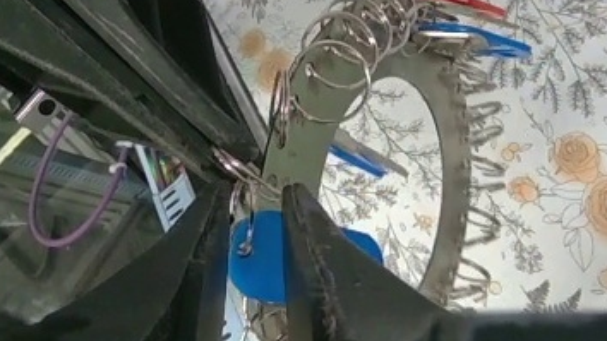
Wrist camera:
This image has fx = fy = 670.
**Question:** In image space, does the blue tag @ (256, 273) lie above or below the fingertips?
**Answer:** below

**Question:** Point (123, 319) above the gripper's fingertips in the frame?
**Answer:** no

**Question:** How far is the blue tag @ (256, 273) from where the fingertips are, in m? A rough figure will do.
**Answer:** approx. 0.02 metres

